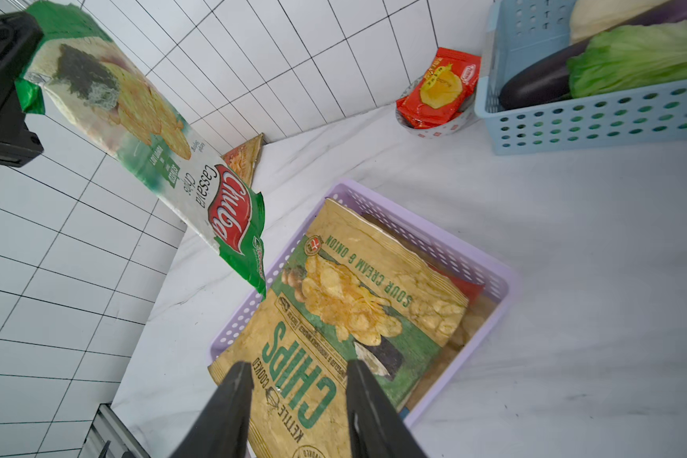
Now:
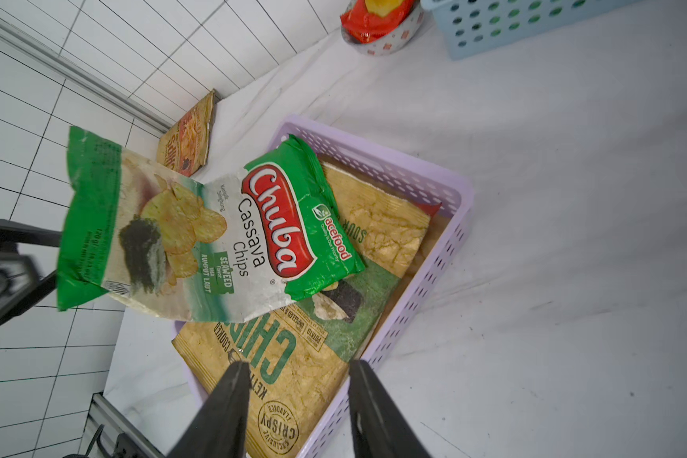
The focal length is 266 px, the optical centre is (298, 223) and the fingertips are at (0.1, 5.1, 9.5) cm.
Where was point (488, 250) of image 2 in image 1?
[523, 334]
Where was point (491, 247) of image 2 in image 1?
[526, 331]
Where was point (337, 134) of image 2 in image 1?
[388, 204]
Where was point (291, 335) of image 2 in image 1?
[332, 383]
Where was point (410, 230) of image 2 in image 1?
[452, 305]
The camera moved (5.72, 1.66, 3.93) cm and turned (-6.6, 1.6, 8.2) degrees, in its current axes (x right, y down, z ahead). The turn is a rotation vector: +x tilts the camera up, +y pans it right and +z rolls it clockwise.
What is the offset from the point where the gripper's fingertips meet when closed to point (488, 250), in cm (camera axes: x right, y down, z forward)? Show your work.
Match in image 1: (523, 334)
Lens distortion: small
Corrected for the turn = (523, 334) rotated by (6.6, -1.6, -8.2) degrees = (514, 267)
Parallax in x = 514 - 488 = 26 px
Pixels from centre = 514 - 298 = 216 px
Depth = (focal length × move right - pixels from centre × move ahead) / parallax = (266 × 5.72 - 216 × 3.93) / 26 = (1521.52 - 848.88) / 26 = 672.64 / 26 = 25.9 cm
Right of the camera ≈ 18.7 cm
Down from the camera ≈ 2.5 cm
Offset = (right, down, depth) - fingertips = (18.7, 2.5, 25.9) - (0.1, 5.1, 9.5) = (18.6, -2.6, 16.4) cm
Is that point where the fingertips would close? no
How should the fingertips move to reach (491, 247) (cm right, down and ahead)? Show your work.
Match in image 1: (526, 331)
Lens distortion: small
Corrected for the turn = (526, 331) rotated by (6.6, -1.6, -8.2) degrees = (517, 264)
Parallax in x = 517 - 491 = 26 px
Pixels from centre = 517 - 298 = 219 px
Depth = (focal length × move right - pixels from centre × move ahead) / parallax = (266 × 5.72 - 219 × 3.93) / 26 = (1521.52 - 860.67) / 26 = 660.85 / 26 = 25.4 cm
Right of the camera ≈ 18.6 cm
Down from the camera ≈ 2.2 cm
Offset = (right, down, depth) - fingertips = (18.6, 2.2, 25.4) - (0.1, 5.1, 9.5) = (18.5, -2.9, 15.9) cm
Is that point where the fingertips would close? no
